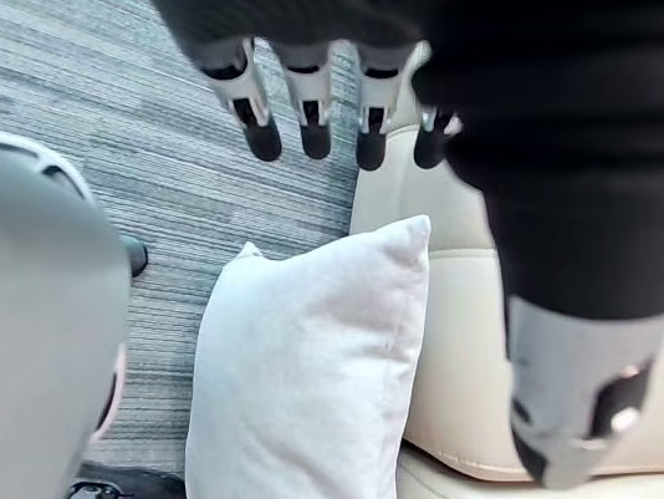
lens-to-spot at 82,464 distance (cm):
48.7
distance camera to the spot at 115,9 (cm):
55.0
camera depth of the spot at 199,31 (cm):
7.4
